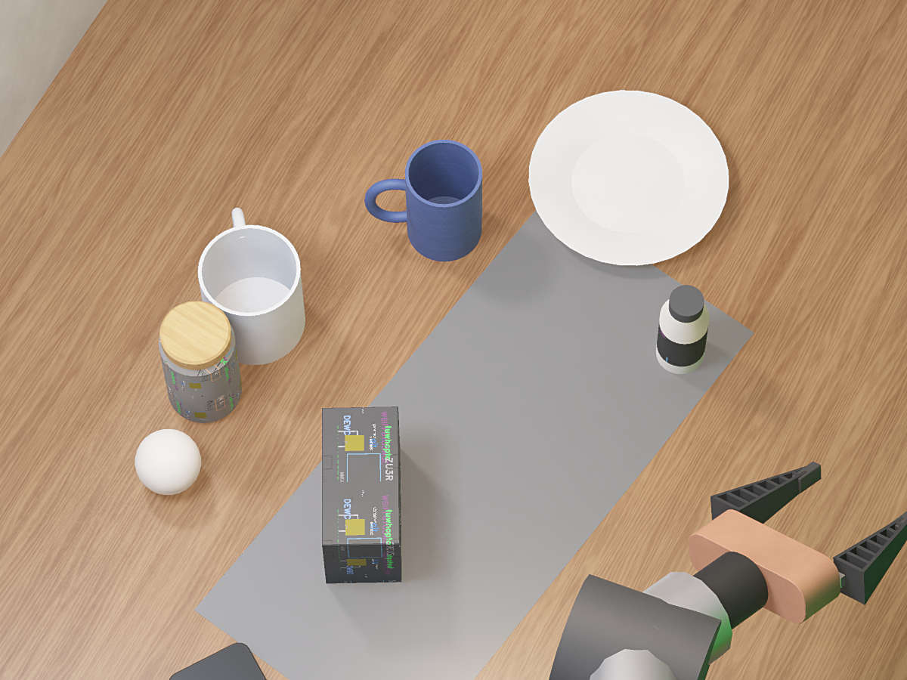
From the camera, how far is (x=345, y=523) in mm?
2775

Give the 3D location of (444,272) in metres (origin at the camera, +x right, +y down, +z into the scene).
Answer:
(-0.008, -0.060, 2.975)

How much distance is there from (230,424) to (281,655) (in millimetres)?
221

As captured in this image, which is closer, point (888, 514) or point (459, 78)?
point (888, 514)

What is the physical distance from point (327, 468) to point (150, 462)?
0.158 meters

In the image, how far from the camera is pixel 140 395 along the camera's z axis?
2923 mm

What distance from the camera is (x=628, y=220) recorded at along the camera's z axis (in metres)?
2.993

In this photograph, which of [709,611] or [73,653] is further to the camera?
[73,653]

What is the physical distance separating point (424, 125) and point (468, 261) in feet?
0.481

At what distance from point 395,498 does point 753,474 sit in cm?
32.6

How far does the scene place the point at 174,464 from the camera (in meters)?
2.837

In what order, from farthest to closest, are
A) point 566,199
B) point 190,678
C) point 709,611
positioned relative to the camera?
point 566,199, point 190,678, point 709,611

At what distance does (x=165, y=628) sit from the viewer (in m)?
2.827

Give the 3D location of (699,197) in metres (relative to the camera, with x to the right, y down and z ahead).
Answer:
(0.221, -0.128, 2.995)

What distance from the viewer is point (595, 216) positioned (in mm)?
2994

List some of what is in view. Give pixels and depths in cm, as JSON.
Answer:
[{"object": "bottle", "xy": [682, 330], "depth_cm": 286.0}, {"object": "plate", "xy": [628, 177], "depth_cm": 301.2}]

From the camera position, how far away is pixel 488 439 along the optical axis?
2.903 meters

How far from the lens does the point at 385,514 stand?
2.778 meters
